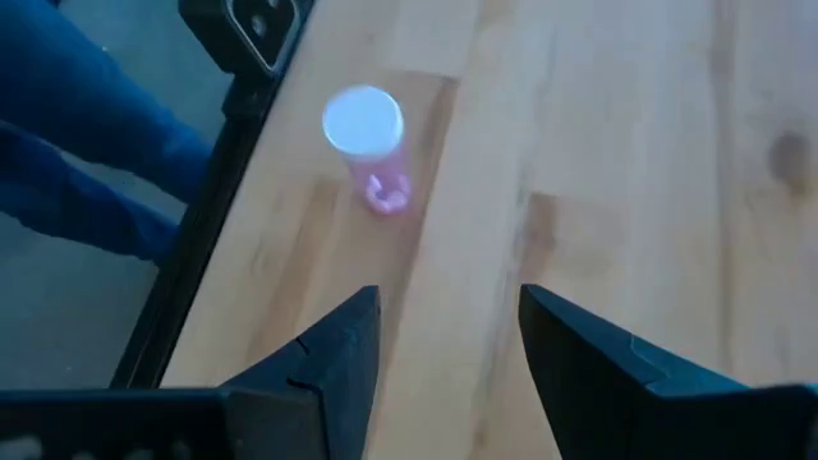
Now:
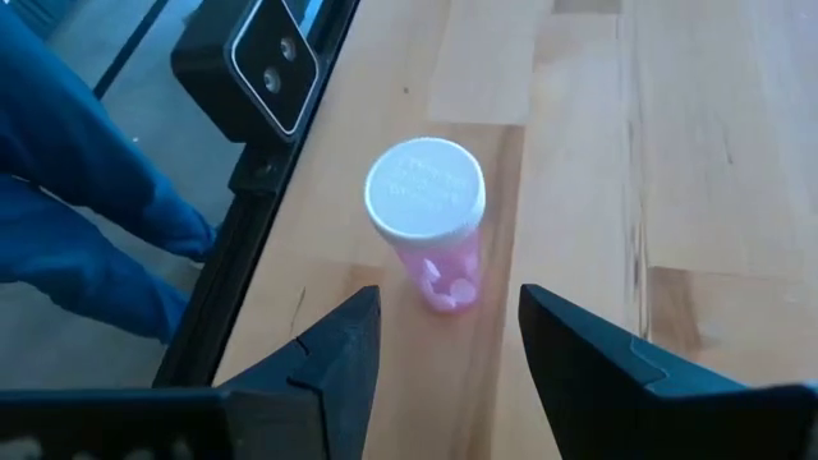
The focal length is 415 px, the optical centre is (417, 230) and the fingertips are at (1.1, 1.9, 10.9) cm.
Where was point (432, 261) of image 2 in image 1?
[376, 176]
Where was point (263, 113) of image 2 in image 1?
[251, 51]
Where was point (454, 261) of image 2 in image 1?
[391, 177]
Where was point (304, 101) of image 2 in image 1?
[283, 42]
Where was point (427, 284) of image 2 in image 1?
[371, 193]
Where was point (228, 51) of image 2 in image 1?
[224, 1]
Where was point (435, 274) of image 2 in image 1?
[378, 186]
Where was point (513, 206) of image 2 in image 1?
[441, 145]
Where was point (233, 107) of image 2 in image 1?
[226, 45]
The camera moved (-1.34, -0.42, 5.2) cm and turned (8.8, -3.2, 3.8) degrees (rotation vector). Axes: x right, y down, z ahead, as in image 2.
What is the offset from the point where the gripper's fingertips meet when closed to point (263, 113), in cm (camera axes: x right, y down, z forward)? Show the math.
Match in image 1: (251, 51)
Lens distortion: small, but the shift is too small to rely on once the turn is undone
Estimated depth: about 15.0 cm
Right of the camera = (x - centre x) * depth / focal length = (263 - 417) * 15.0 / 415 = -5.6 cm
Down from the camera = (y - centre y) * depth / focal length = (113 - 230) * 15.0 / 415 = -4.2 cm
Offset = (right, down, depth) - fingertips = (-5.6, -4.2, 15.0) - (1.1, 1.9, 10.9) = (-6.7, -6.1, 4.1) cm
Would closing now pinch that exact spot? no
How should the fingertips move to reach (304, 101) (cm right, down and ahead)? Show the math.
Match in image 1: (283, 42)
Lens distortion: small
With the camera's turn undone = (283, 42) rotated by (-8.8, 3.2, -3.8) degrees = (305, 124)
Disparity in y = 124 - 101 = 23 px
Pixels from centre = 124 - 230 = -106 px
Depth = (focal length * move down - pixels from centre * move ahead) / disparity = (415 * (-0.42) - (-106) * 5.2) / 23 = (-174.3 - (-551.2)) / 23 = 376.9 / 23 = 16.4 cm
Right of the camera = (x - centre x) * depth / focal length = (304 - 417) * 16.4 / 415 = -4.5 cm
Down from the camera = (y - centre y) * depth / focal length = (101 - 230) * 16.4 / 415 = -5.1 cm
Offset = (right, down, depth) - fingertips = (-4.5, -5.1, 16.4) - (1.1, 1.9, 10.9) = (-5.6, -7.0, 5.5) cm
Would closing now pinch that exact spot? no
